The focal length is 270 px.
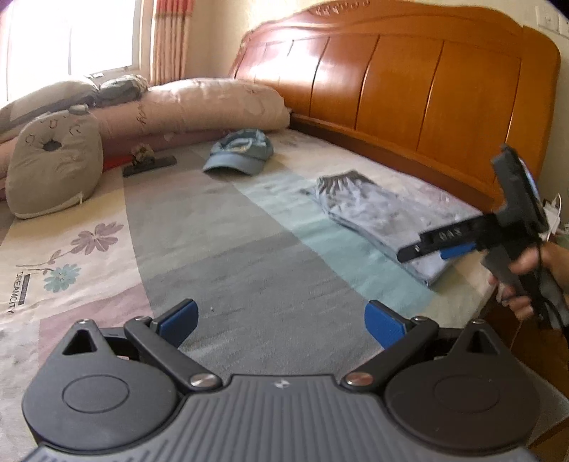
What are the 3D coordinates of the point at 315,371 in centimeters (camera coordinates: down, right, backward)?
(13.1, 3.4, -23.9)

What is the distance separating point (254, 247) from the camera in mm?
396

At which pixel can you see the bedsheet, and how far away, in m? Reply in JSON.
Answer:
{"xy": [231, 231], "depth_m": 0.436}

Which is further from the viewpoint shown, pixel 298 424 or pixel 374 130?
pixel 374 130

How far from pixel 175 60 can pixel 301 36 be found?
151.4cm

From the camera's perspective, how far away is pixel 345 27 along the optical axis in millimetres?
793

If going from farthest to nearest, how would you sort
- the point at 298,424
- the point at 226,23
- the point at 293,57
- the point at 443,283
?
the point at 226,23 → the point at 293,57 → the point at 443,283 → the point at 298,424

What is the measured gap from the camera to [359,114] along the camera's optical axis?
0.84m

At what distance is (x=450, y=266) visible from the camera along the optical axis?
1.206 feet

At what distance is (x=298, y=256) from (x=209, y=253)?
0.13 m

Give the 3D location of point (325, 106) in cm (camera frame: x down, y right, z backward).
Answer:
(-53.1, 17.5, -95.3)

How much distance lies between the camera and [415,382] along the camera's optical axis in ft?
0.18

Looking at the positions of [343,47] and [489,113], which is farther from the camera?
[343,47]

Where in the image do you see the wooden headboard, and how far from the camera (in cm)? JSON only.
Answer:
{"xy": [409, 89], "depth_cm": 65.4}

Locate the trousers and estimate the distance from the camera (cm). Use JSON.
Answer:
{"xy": [373, 217], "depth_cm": 45.7}

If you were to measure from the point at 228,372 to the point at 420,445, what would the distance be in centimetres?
22.7

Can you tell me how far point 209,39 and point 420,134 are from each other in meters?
2.31

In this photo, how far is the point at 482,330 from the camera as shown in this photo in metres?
0.07

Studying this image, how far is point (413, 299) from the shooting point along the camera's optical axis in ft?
1.06

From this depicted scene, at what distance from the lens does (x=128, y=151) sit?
27.76 inches
